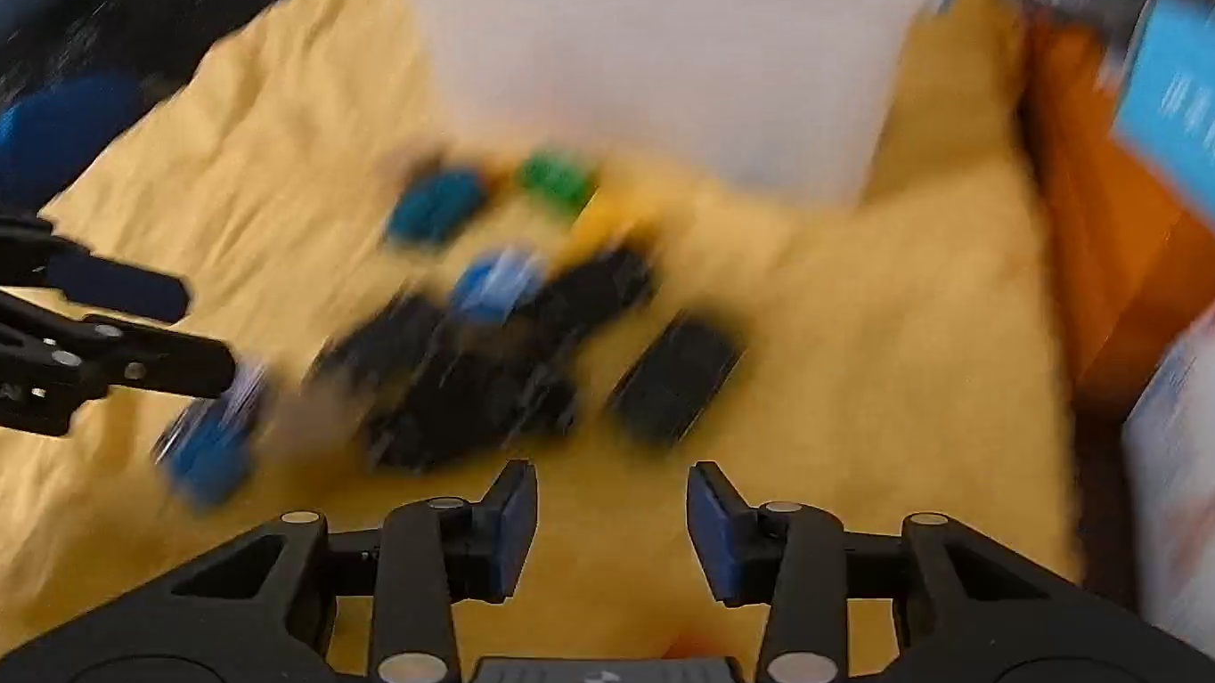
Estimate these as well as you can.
- I'm about to grab the black cars at (674, 383). How wide is it?
1) 2 centimeters 2) 3 centimeters
- 2)
- Give me the depth of the black cars at (674, 383).
1) 23 centimeters 2) 16 centimeters
- 1)
- Camera distance of the dark bag at (85, 17)?
1) 79 centimeters 2) 242 centimeters 3) 45 centimeters 4) 138 centimeters
- 3)
